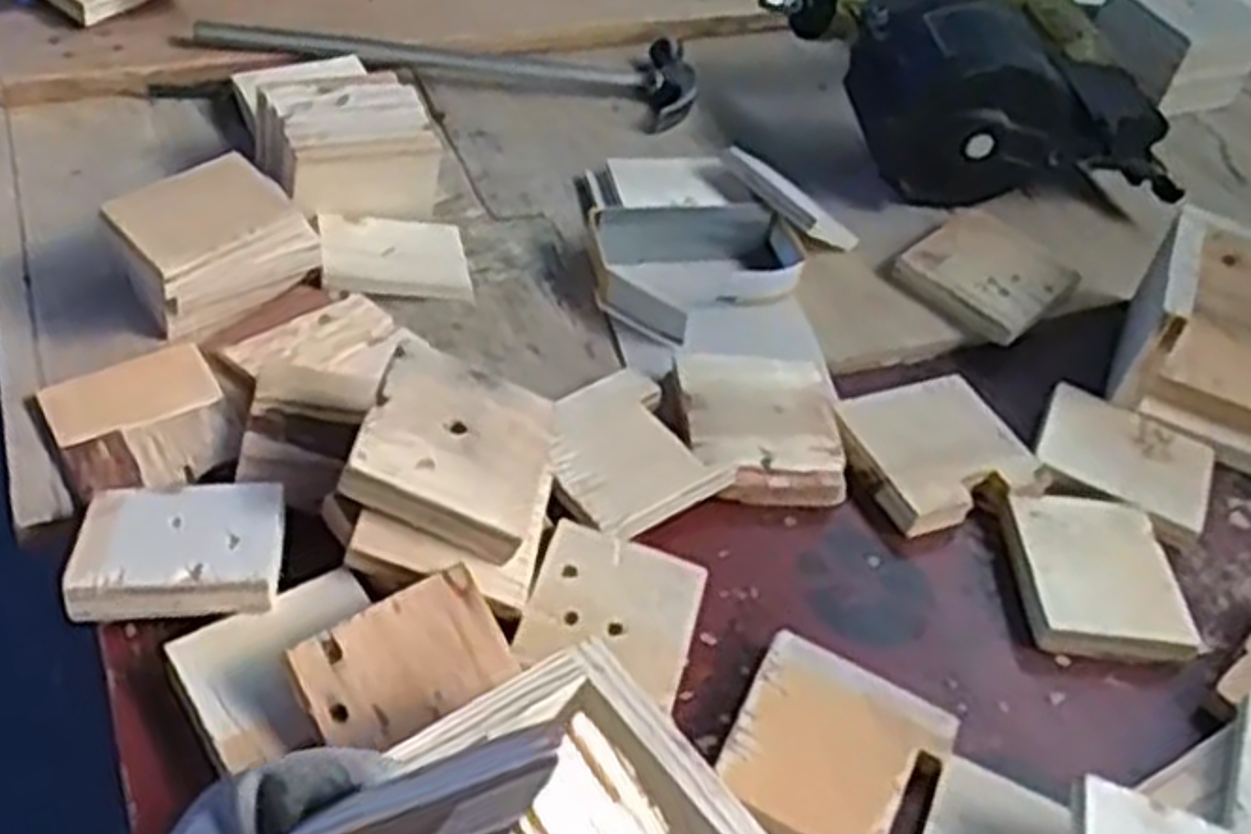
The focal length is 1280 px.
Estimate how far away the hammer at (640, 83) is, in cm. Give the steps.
Edges: (189, 42), (689, 61)
Actual span across the line of sight ≈ 37.3 cm
Span in the image = √((689 - 189)² + (61 - 42)²) = 500 px
Distance from the camera = focal length · actual span / span in the image = 1280 · 37.3 / 500 = 95.5 cm
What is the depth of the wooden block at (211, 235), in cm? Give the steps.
Edges: (137, 291), (293, 202)
Actual span across the line of sight ≈ 10.4 cm
Span in the image = √((293 - 137)² + (291 - 202)²) = 180 px
Distance from the camera = focal length · actual span / span in the image = 1280 · 10.4 / 180 = 74.0 cm
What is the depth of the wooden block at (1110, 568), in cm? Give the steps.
Edges: (995, 492), (1197, 655)
Actual span across the line of sight ≈ 13.4 cm
Span in the image = √((1197 - 995)² + (655 - 492)²) = 260 px
Distance from the camera = focal length · actual span / span in the image = 1280 · 13.4 / 260 = 66.0 cm
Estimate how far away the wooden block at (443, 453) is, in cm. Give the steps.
Edges: (368, 412), (550, 489)
Actual span across the line of sight ≈ 9.6 cm
Span in the image = √((550 - 368)² + (489 - 412)²) = 198 px
Distance from the camera = focal length · actual span / span in the image = 1280 · 9.6 / 198 = 62.1 cm
